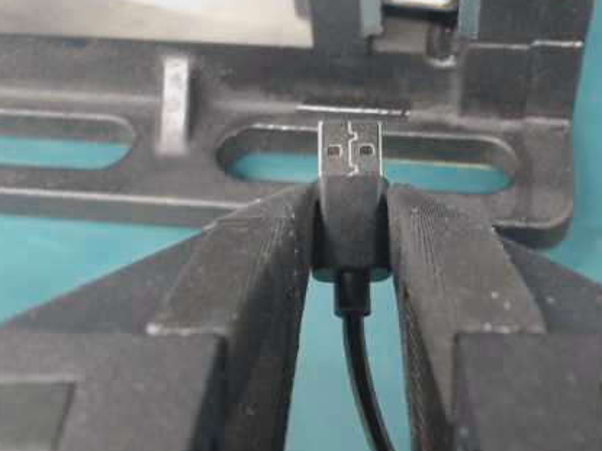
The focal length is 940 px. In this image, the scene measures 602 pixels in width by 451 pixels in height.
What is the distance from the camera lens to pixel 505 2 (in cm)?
20.0

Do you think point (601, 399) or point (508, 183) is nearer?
point (601, 399)

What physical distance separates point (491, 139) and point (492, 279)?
4.91 inches

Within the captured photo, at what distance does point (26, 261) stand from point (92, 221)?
1.8cm

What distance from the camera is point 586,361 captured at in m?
0.08

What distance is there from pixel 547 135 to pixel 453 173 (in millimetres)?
25

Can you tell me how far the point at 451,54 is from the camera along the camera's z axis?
0.22m

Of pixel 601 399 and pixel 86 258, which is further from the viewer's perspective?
pixel 86 258

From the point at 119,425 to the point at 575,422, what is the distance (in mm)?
36

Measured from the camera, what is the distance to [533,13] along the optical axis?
203 millimetres

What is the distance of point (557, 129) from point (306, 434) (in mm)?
94

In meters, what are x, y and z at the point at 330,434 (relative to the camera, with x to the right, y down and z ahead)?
(0.006, 0.043, 0.195)

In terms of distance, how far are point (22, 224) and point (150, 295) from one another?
0.465ft

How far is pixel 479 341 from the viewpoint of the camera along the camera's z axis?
8.8 centimetres

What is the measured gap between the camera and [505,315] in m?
0.09

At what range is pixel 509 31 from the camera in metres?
0.21

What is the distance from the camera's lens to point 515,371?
0.270 ft

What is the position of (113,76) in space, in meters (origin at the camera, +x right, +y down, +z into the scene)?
(-0.047, -0.038, 0.240)

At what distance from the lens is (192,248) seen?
4.48 inches

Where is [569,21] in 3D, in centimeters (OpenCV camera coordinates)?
(5.9, -4.5, 20.4)

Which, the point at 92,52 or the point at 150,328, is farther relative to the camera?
the point at 92,52
